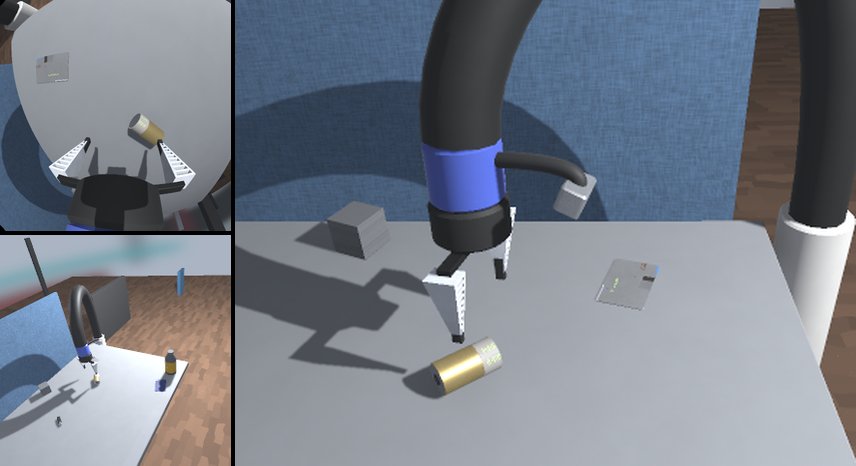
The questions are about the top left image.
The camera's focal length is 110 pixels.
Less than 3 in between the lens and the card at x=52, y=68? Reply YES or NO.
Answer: NO.
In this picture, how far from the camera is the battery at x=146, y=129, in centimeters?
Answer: The camera is 16.5 cm from the battery at x=146, y=129.
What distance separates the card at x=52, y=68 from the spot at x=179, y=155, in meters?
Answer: About 0.356 m apart.
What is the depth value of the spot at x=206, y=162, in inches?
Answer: Somewhere near 9.5 in.
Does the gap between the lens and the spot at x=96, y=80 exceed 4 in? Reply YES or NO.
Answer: YES.
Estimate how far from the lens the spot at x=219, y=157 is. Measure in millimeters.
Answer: 233 mm from the camera.
